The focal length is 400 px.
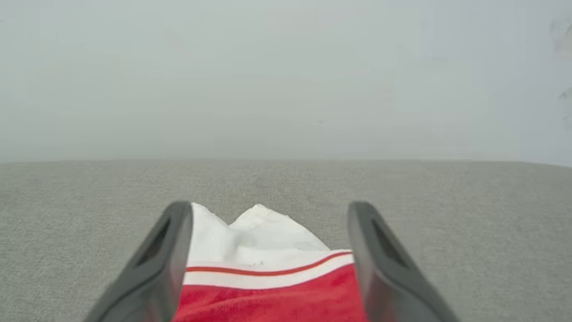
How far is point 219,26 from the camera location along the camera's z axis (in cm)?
57.5

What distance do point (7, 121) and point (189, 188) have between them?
1.532 ft

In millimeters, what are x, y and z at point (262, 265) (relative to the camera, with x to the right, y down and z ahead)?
(-17, 73, 272)

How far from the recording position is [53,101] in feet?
2.100

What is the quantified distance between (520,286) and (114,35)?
0.593m

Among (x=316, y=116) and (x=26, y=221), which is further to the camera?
(x=316, y=116)

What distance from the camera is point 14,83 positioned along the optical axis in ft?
2.063

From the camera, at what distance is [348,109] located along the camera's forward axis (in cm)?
62.4

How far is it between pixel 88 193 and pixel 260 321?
0.927ft

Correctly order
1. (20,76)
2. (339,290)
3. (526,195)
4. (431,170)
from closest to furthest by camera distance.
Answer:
(339,290) → (526,195) → (431,170) → (20,76)

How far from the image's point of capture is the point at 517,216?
36.8cm

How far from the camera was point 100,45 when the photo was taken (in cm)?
59.4

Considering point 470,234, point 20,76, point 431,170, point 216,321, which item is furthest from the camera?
point 20,76

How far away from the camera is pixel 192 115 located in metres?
0.640

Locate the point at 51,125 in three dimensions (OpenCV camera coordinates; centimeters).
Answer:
(-40.6, -6.2, 66.1)

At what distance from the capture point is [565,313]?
0.271 m

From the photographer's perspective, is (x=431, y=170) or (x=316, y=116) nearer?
(x=431, y=170)

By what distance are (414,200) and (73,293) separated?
31.4cm

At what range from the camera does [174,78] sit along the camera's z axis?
2.013ft

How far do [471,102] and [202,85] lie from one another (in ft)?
1.343

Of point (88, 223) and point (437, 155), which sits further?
point (437, 155)

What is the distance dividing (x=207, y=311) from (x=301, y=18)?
45.6 cm

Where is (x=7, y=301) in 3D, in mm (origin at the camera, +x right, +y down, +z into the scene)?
(-213, 107, 278)
